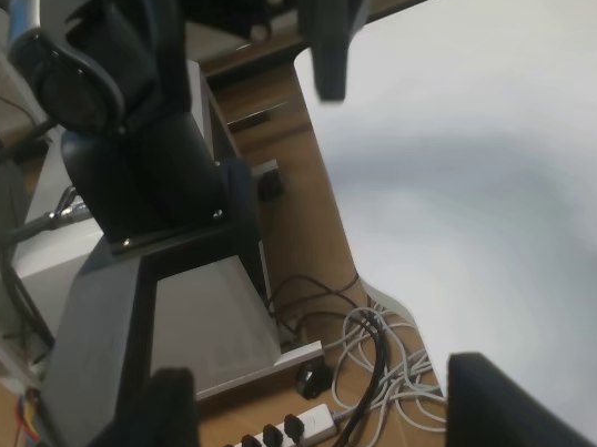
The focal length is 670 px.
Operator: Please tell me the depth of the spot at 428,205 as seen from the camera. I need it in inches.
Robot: 19 inches
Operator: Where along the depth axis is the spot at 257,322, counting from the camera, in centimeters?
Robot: 126 centimeters
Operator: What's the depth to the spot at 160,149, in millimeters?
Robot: 430 millimeters
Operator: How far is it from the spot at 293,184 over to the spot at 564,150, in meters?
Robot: 1.54 meters
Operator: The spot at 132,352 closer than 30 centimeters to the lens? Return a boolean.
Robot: false
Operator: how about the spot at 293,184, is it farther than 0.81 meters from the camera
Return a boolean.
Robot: true
